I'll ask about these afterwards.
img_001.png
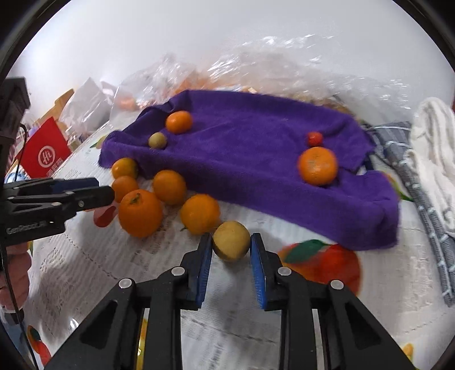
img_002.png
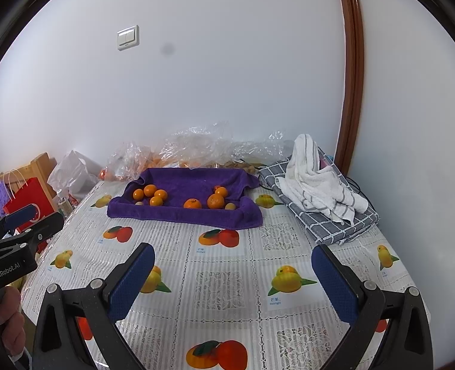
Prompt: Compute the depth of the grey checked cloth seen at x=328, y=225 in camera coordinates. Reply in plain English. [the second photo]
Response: The grey checked cloth seen at x=328, y=225 is at a depth of 34.9 cm.

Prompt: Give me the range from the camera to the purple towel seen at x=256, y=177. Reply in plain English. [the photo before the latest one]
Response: The purple towel seen at x=256, y=177 is at a depth of 13.6 cm.

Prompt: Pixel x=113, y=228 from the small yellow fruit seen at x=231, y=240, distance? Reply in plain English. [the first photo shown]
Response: Taking depth into account, pixel x=113, y=228 and the small yellow fruit seen at x=231, y=240 are 12.9 cm apart.

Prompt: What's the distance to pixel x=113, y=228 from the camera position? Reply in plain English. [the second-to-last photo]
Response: The photo places pixel x=113, y=228 at a depth of 15.0 cm.

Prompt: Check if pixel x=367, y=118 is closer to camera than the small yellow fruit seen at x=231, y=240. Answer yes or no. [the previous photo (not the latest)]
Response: No.

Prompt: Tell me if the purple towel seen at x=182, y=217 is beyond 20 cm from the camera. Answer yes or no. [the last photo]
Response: Yes.

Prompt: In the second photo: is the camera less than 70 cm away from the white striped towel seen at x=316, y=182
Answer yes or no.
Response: Yes.

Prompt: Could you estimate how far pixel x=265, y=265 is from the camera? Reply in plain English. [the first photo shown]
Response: From the look of it, pixel x=265, y=265 is 8.0 cm from the camera.

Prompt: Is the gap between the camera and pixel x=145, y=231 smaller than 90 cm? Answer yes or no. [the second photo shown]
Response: Yes.

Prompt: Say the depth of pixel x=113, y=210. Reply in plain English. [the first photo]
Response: The range from the camera to pixel x=113, y=210 is 16.3 cm.

